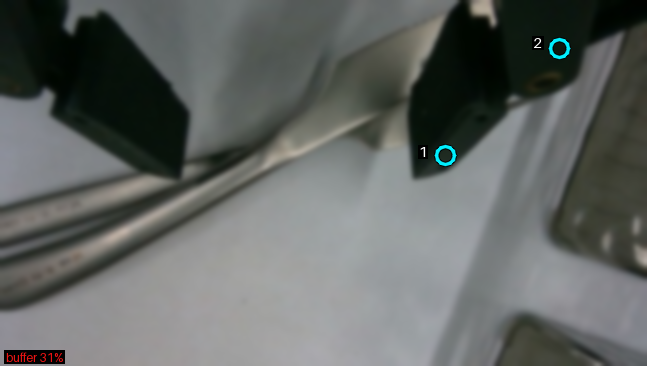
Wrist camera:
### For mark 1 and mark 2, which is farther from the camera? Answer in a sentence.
I'd go with mark 1.

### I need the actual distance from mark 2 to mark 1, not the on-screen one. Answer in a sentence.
I'd say 3.2 cm.

